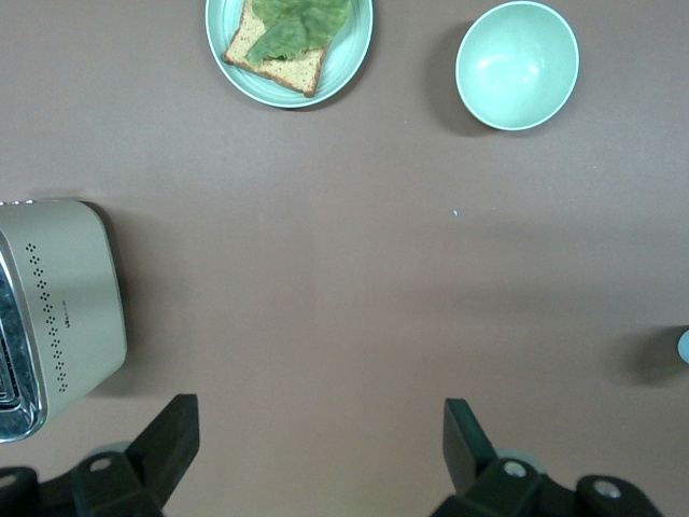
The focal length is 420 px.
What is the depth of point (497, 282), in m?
0.562
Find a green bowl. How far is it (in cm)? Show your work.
Pixel: (518, 56)
Opposite edges: (455, 65), (578, 65)
Span in the image = 578 - 455 = 123 px
Actual span ≈ 13.4 cm
Depth = focal length · actual span / span in the image = 420 · 13.4 / 123 = 45.8 cm
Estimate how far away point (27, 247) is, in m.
0.425
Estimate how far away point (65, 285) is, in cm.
46.7
